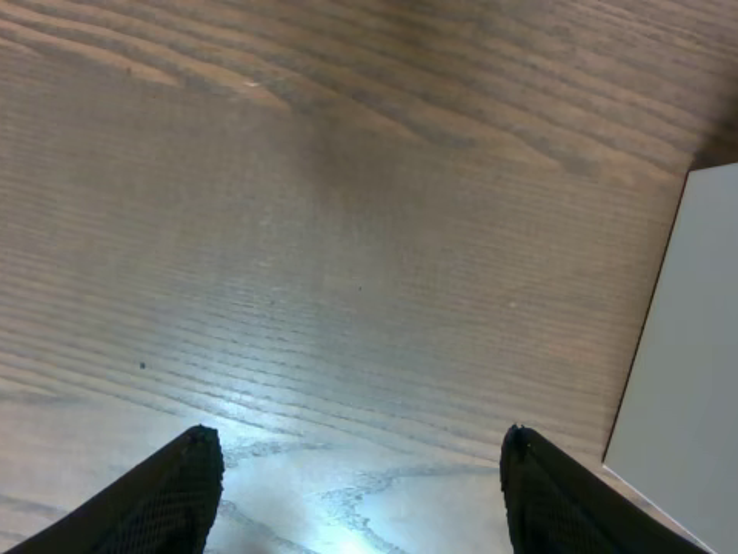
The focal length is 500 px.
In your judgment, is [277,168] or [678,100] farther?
[678,100]

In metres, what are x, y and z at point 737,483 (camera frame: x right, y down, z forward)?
(0.156, 0.088, 0.213)

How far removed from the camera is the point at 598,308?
0.986 feet

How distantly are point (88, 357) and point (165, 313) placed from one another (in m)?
0.049

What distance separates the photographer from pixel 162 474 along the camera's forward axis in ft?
0.233

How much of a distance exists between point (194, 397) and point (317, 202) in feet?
0.425

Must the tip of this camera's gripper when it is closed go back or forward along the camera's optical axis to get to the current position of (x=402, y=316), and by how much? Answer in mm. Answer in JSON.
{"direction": "forward", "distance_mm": 192}

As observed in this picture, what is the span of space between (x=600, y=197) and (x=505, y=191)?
0.191 feet

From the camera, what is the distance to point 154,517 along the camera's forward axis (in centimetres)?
6.7

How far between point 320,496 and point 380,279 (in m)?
0.131

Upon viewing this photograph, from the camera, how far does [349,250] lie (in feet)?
0.924

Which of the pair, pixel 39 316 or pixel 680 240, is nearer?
pixel 39 316

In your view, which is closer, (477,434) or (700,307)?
(700,307)

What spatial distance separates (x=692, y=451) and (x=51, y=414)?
0.333 m

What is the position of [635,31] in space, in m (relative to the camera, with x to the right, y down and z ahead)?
(0.154, -0.142, 0.291)

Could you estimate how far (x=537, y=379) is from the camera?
0.299 metres

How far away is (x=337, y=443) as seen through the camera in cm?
28.9

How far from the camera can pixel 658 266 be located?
0.303 metres

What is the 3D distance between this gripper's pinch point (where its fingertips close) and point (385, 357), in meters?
0.194

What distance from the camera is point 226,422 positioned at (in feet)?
0.921

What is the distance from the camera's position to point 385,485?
0.963 ft

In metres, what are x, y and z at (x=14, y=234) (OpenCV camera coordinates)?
(-0.190, -0.023, 0.261)

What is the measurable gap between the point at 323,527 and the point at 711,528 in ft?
0.636

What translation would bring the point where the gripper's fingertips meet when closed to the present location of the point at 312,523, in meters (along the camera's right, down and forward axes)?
(-0.030, 0.111, 0.195)

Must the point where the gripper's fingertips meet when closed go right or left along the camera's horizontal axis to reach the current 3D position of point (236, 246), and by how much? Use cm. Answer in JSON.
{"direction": "left", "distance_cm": 7.0}
